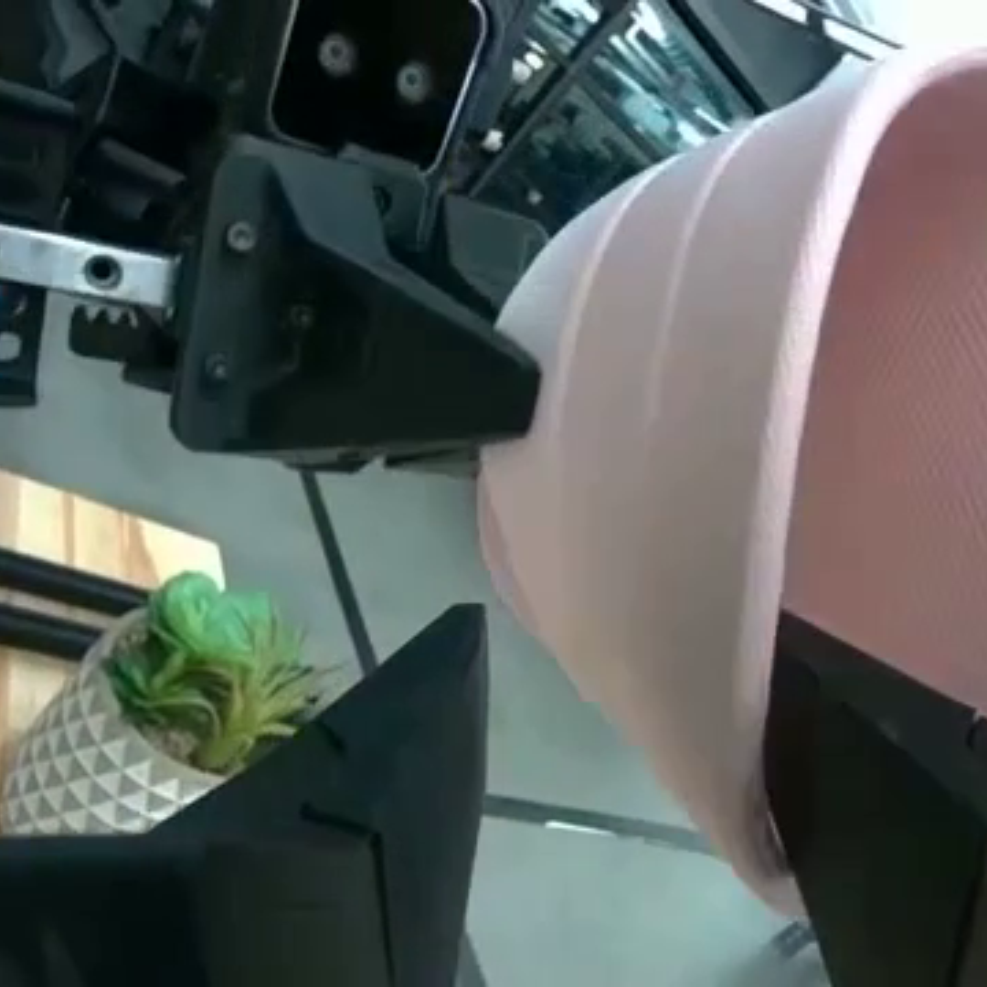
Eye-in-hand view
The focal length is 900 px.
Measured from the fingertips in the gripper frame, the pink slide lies 5.7cm to the right, 2.8cm up and 4.4cm forward.
